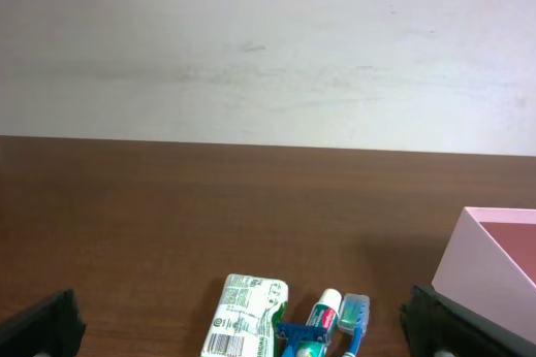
(1) Seen from the wrist camera, if a straight sideways move brings the gripper against the blue toothbrush near column 350, row 320, which side of the blue toothbrush near column 350, row 320, right or left, gets touched?
Solution: left
(2) A box must be placed so both the green soap packet near column 245, row 320 and the blue toothbrush near column 350, row 320 are to its left in the image. Which one should it sit just beside, the blue toothbrush near column 350, row 320 or the green soap packet near column 245, row 320?
Solution: the blue toothbrush
